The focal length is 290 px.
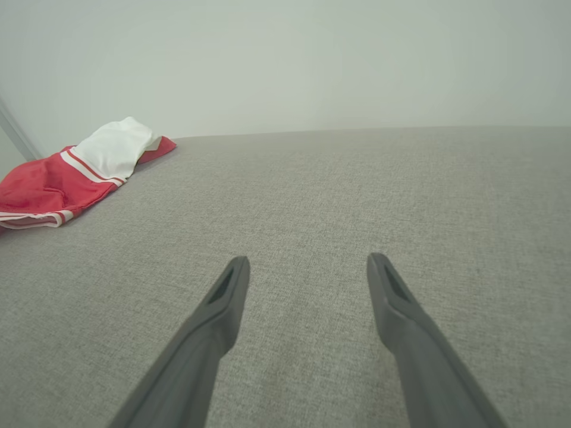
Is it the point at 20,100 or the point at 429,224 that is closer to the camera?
the point at 429,224

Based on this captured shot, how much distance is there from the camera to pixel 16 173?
370 mm

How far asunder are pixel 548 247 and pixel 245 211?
0.201 meters

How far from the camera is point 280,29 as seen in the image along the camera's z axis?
53.8cm

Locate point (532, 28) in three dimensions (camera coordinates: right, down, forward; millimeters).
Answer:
(328, -249, 377)

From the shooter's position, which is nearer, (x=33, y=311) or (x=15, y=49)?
(x=33, y=311)

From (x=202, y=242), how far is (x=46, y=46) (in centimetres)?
94.8

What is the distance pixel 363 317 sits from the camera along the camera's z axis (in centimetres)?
14.0

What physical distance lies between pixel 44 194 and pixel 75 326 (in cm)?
20.0

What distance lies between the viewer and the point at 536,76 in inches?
15.72

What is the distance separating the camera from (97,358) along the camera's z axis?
0.163 m

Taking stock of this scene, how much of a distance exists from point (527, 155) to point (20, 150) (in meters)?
1.554

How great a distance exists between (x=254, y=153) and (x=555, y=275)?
0.298 meters

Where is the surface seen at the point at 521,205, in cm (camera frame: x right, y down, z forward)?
(15.3, -0.6, 17.9)

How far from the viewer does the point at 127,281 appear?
8.13 inches

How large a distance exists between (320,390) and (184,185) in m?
0.249

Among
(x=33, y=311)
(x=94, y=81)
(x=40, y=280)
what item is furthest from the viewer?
(x=94, y=81)

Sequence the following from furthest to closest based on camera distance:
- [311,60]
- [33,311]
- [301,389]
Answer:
[311,60] → [33,311] → [301,389]

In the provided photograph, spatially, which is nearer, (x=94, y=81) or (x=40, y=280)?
(x=40, y=280)

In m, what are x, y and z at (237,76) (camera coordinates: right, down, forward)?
(-0.098, -0.280, 0.629)

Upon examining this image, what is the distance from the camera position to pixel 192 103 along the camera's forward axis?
72.2cm

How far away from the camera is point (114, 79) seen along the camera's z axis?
78.8 centimetres

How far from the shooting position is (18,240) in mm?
304
